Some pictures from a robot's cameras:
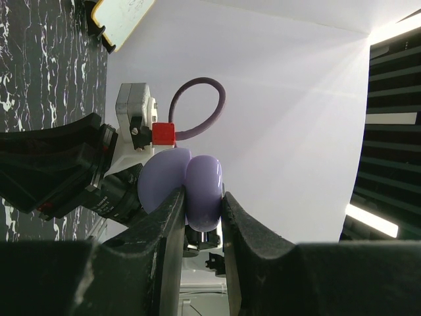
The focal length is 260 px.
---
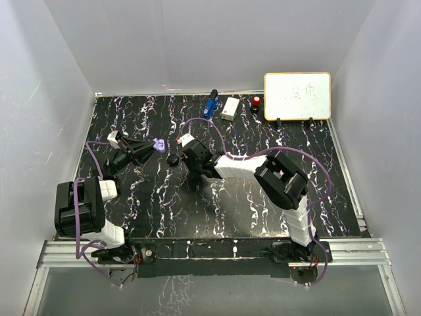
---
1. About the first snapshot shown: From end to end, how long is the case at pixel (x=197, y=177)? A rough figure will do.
42 millimetres
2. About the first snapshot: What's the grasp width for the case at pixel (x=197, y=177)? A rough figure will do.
19 millimetres
